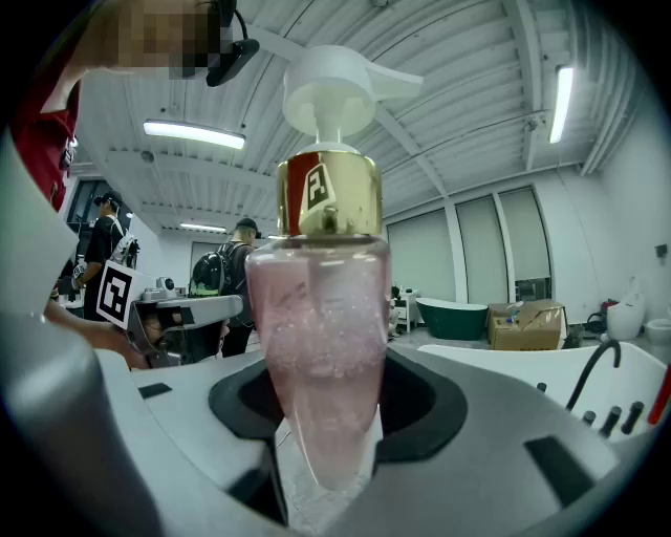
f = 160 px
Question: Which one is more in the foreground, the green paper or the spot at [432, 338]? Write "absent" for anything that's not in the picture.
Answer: absent

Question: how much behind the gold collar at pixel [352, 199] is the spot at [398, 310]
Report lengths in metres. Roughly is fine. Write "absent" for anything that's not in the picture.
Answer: ~3.2 metres.

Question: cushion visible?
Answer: No.

